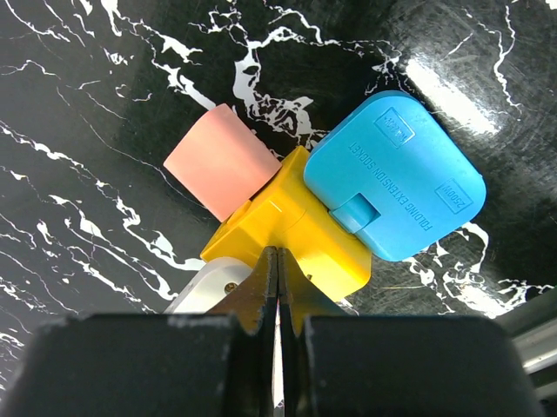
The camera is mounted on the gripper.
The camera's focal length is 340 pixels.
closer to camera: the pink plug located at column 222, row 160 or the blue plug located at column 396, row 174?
the blue plug
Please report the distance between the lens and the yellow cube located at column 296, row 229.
approximately 14.2 centimeters
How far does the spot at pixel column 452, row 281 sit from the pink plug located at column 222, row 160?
approximately 15.7 centimeters
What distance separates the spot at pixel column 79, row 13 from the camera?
approximately 17.7 centimeters
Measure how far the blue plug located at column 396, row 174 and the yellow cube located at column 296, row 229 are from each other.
approximately 4.6 centimeters
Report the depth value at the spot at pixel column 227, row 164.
approximately 15.8 centimeters
